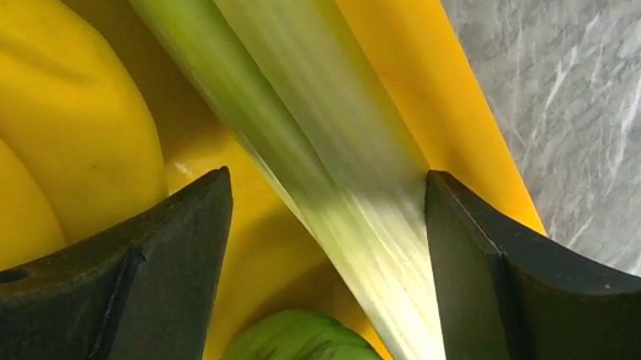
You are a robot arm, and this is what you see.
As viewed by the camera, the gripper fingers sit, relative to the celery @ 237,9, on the right.
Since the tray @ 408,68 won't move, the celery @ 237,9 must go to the right in the image to meet it.
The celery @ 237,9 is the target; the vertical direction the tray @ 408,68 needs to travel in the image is up.
